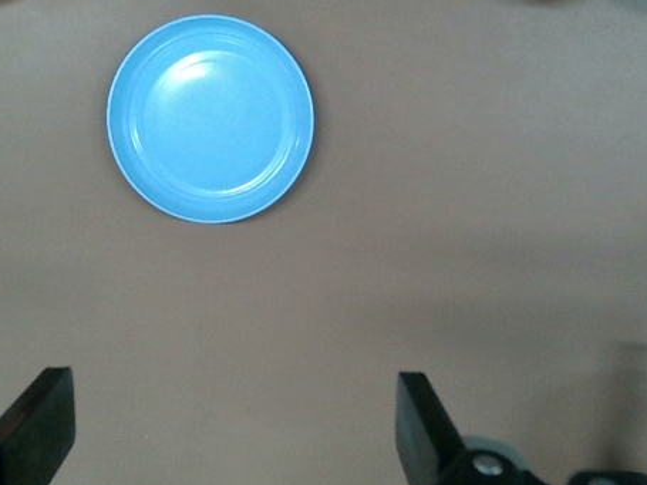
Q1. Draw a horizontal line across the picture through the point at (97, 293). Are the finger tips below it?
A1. yes

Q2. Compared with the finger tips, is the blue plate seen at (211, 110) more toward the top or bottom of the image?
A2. top

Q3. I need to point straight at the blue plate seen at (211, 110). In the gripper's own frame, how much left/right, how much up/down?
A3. left by 50 millimeters, up by 88 millimeters

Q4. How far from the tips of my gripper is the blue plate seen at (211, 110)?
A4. 406 millimeters

